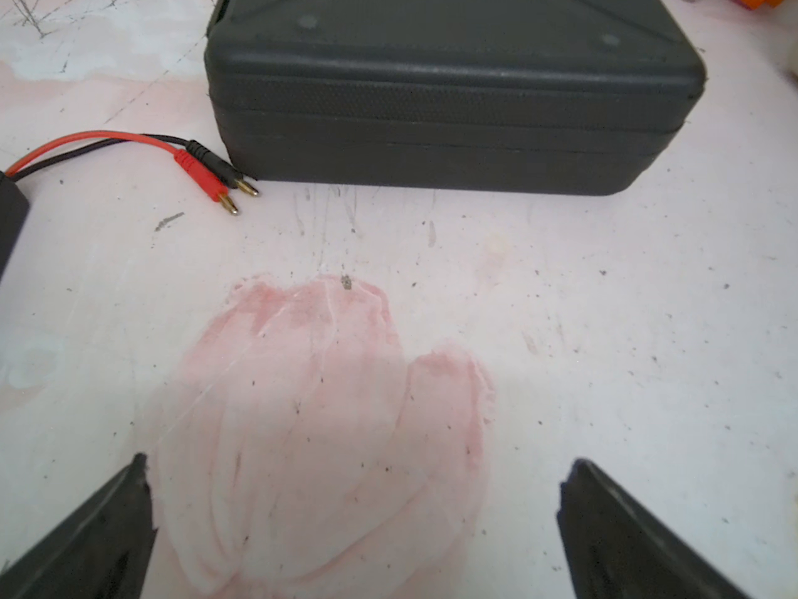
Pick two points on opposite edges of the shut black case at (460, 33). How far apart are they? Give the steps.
Physical span: about 17.9 cm
Endpoints: (208, 24), (690, 42)
Apparent span = sqrt((690 - 208)^2 + (42 - 24)^2) = 482 px
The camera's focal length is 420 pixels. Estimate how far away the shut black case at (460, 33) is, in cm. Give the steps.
Distance = focal length * physical span / apparent span = 420 * 17.9 / 482 = 15.6 cm
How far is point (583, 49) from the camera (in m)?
0.15
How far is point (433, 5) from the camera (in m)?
0.16
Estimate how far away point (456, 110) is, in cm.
15.7
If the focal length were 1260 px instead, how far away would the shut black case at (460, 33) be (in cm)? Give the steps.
Distance = focal length * physical span / apparent span = 1260 * 17.9 / 482 = 46.8 cm
